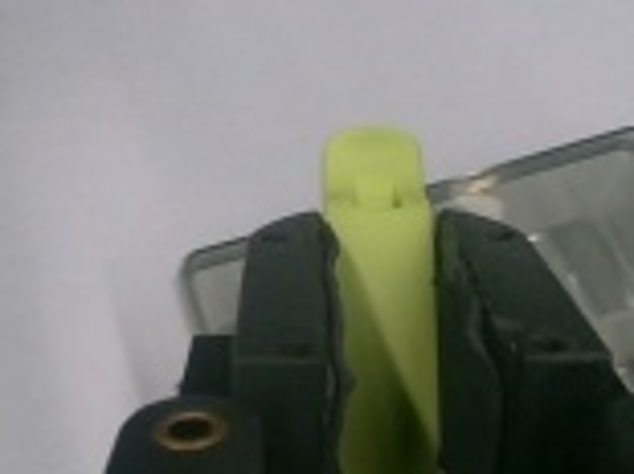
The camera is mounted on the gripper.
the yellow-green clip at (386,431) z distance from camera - 0.087 m
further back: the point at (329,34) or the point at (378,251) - the point at (329,34)
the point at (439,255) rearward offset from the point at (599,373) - 0.023 m
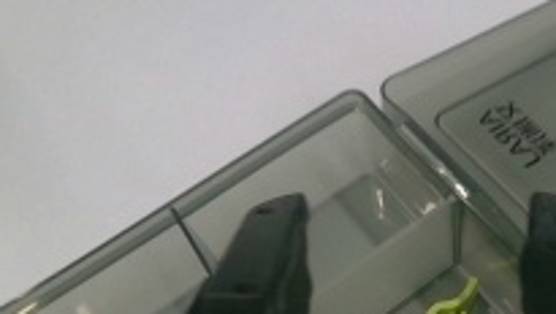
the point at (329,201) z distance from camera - 0.203 m
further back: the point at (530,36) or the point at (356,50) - the point at (356,50)
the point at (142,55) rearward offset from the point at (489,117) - 0.083 m
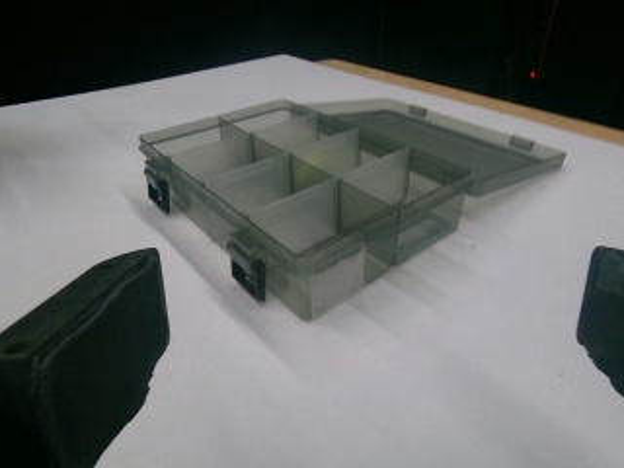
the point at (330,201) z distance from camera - 0.247 m
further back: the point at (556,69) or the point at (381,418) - the point at (556,69)
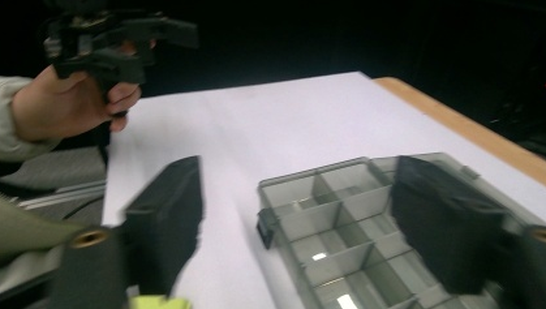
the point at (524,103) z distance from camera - 1.404 m
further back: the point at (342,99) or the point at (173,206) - the point at (342,99)
